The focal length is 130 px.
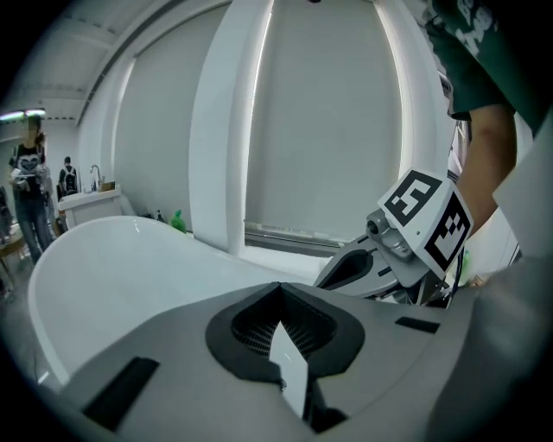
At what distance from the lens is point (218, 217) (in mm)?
512

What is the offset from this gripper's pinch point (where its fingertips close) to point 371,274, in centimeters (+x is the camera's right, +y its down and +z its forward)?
(8.7, 0.2, 0.0)

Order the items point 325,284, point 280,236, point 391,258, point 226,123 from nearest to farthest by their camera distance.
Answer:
1. point 391,258
2. point 325,284
3. point 226,123
4. point 280,236

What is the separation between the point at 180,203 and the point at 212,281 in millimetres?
574

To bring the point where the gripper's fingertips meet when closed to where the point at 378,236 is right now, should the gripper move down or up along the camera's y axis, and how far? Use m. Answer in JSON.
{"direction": "up", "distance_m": 0.035}

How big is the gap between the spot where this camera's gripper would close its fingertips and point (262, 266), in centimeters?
38.8

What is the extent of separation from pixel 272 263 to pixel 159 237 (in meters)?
0.600

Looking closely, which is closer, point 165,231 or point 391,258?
point 391,258

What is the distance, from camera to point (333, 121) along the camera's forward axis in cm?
46.2

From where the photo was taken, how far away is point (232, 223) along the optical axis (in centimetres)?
55.3

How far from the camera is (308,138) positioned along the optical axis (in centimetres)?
50.7

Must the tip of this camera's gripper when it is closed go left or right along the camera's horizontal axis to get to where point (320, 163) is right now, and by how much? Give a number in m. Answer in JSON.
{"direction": "right", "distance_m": 0.177}

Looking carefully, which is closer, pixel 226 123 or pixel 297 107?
pixel 226 123

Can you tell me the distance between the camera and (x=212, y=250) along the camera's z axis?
490 millimetres

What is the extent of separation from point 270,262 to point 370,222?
0.603 m

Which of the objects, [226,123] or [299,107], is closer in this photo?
[226,123]

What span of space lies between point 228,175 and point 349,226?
0.581 metres

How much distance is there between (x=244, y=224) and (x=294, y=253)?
320 mm

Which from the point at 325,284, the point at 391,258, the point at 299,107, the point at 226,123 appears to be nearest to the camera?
the point at 391,258

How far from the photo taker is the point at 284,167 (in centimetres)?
56.2

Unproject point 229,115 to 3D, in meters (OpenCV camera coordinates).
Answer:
(-0.181, -0.397, 0.394)

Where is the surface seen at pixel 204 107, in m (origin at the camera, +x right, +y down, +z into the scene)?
(-0.304, -0.471, 0.396)

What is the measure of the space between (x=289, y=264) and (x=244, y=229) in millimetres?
329

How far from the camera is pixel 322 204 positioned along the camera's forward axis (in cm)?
57.5

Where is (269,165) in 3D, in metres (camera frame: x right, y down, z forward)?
(-0.040, -0.256, 0.572)

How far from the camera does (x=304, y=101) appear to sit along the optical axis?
45.8cm

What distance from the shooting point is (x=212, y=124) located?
1.357ft
